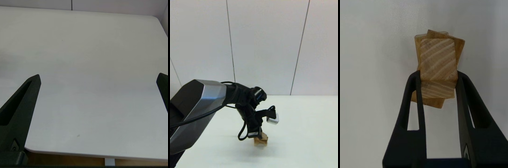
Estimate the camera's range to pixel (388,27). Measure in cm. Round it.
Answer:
Approximately 16 cm
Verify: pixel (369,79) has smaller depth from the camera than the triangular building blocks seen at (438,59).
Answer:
No
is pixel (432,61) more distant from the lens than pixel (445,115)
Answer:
No
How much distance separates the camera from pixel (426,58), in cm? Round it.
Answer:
Approximately 12 cm
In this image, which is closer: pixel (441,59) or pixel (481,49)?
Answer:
Pixel (441,59)
